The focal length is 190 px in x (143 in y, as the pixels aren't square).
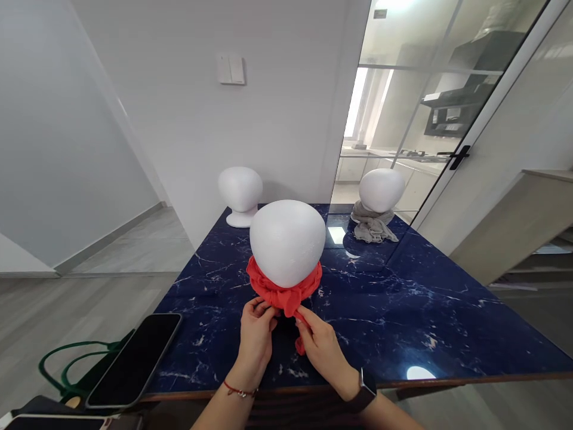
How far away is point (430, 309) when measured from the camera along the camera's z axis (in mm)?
413

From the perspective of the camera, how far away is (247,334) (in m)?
0.309

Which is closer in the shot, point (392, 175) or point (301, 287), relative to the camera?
point (301, 287)

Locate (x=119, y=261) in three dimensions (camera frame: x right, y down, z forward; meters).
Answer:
(-1.391, 0.515, 1.604)

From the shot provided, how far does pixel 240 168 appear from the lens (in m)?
0.645

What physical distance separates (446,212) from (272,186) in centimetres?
124.8

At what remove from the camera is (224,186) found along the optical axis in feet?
2.178

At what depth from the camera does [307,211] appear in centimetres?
37.4

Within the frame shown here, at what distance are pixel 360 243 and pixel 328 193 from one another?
42.1cm

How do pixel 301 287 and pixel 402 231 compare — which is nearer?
pixel 301 287

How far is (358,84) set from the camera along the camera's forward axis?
2.738 m

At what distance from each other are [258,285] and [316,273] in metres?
0.135

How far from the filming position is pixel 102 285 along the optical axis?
4.467ft

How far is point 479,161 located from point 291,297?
139.1 cm

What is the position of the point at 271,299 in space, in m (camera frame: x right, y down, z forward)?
(-0.028, 0.213, 0.351)

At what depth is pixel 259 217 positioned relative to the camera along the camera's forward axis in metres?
0.375

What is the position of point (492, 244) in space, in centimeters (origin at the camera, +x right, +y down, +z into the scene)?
(123.5, 23.0, 105.1)

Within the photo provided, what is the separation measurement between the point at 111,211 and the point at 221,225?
1.742 m

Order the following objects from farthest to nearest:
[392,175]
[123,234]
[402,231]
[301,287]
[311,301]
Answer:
[123,234], [402,231], [392,175], [311,301], [301,287]

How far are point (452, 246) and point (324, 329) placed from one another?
1.512m

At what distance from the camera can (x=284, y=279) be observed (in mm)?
340

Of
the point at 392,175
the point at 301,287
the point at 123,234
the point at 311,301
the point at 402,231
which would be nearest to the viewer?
the point at 301,287
